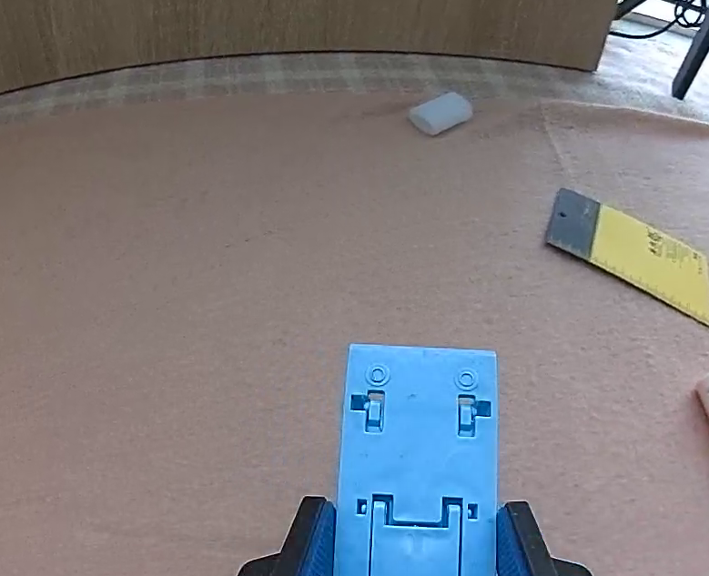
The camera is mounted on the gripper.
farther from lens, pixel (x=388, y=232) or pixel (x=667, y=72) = Pixel (x=667, y=72)
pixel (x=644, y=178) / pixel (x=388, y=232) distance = 7.0 inches
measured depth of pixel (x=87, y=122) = 11.7 inches
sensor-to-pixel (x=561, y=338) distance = 9.2 inches
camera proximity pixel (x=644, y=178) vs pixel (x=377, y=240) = Pixel (x=377, y=240)
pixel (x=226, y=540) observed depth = 6.8 inches
